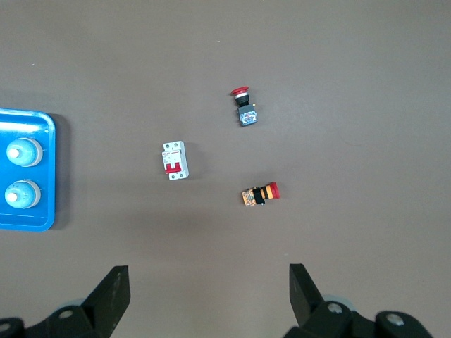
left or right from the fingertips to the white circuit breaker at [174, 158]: Left.
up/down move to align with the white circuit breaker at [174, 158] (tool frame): 3.9 cm up.
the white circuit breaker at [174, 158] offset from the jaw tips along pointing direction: 38.5 cm.
